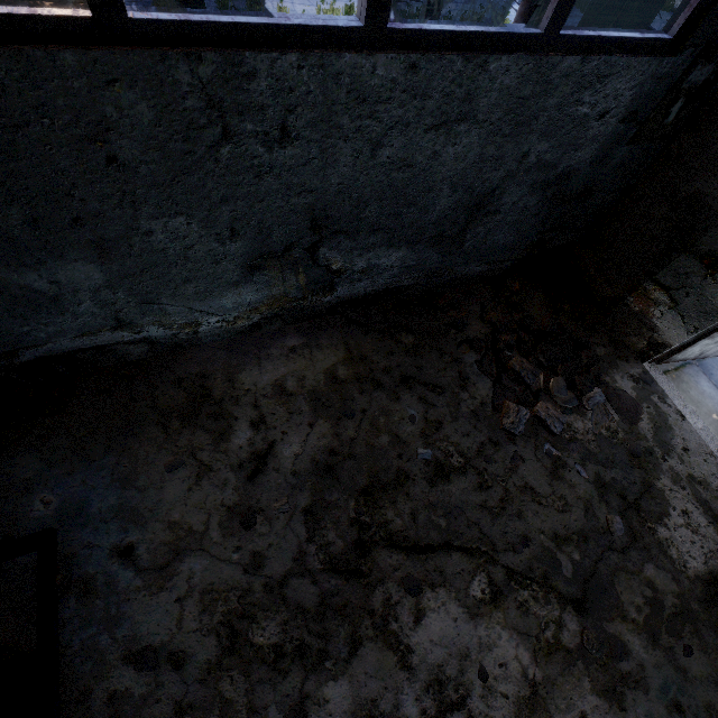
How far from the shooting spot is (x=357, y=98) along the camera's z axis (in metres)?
2.28

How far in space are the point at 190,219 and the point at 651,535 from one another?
16.8 feet

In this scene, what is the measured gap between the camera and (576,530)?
3.54 metres

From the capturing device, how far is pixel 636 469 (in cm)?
397

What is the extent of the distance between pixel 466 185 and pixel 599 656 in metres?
4.24

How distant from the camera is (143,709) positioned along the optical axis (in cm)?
248

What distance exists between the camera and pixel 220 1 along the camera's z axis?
7.79 meters

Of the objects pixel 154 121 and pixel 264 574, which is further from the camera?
pixel 264 574

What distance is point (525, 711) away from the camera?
9.17 feet

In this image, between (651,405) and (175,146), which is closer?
(175,146)

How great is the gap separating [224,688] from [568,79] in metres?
5.18

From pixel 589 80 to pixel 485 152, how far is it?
881mm

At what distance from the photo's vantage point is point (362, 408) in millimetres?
3811

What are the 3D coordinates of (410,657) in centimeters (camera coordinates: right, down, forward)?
(40, 237, 285)

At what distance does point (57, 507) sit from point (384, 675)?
2.95m

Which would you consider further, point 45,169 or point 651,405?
point 651,405

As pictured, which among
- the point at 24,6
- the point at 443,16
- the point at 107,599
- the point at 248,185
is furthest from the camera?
the point at 443,16

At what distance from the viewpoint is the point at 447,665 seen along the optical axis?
286cm

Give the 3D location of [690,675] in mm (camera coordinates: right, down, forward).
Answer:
(2851, 2726, 3088)

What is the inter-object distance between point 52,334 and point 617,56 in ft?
16.4

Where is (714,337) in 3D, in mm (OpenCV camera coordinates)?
(4184, -258, 4230)

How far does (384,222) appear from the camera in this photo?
3314mm

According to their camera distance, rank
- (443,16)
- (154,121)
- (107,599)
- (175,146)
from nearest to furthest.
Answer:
(154,121)
(175,146)
(107,599)
(443,16)
